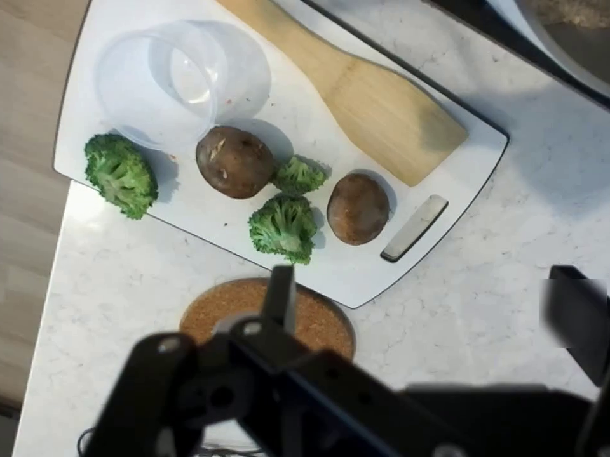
Going straight from the spot at column 321, row 312 to the pale chopping board at column 360, row 278 covers 56 millimeters.
Looking at the wooden spatula at column 392, row 114 and the pale chopping board at column 360, row 278, the one further back is the pale chopping board.
The spot at column 65, row 426 sits 609 millimeters from the camera.
